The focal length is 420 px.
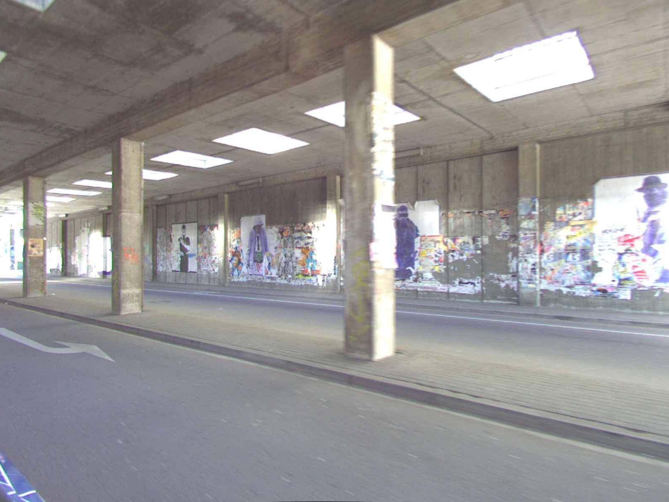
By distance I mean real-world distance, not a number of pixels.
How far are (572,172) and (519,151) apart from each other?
149 cm

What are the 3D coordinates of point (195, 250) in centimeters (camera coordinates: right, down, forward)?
(-755, -4, 2246)

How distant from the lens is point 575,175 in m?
11.3

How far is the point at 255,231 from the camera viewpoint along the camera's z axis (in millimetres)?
19333

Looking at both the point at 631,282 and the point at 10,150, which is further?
the point at 10,150

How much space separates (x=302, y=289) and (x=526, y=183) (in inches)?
371

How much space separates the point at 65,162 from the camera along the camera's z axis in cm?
1200

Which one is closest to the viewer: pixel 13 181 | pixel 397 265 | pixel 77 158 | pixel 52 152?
pixel 397 265

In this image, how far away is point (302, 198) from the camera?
17465 millimetres

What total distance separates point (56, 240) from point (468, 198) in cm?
3640

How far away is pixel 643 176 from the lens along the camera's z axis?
10391 mm

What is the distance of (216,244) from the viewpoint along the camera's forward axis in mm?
21341

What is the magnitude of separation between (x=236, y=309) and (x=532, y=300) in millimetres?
8393

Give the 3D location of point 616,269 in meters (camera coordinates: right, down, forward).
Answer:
(7.10, 0.44, 10.71)

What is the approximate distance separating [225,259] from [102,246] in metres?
14.2

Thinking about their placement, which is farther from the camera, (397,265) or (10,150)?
(10,150)

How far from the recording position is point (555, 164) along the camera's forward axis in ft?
38.0

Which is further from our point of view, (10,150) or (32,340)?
(10,150)

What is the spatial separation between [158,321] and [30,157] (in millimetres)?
9458

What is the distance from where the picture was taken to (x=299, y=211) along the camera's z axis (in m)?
17.6

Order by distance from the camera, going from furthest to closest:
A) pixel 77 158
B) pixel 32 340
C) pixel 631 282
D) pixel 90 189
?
pixel 90 189 > pixel 77 158 > pixel 631 282 > pixel 32 340

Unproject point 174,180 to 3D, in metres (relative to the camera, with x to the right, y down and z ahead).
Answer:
(-7.22, -3.06, 18.57)

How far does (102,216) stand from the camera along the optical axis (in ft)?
96.6
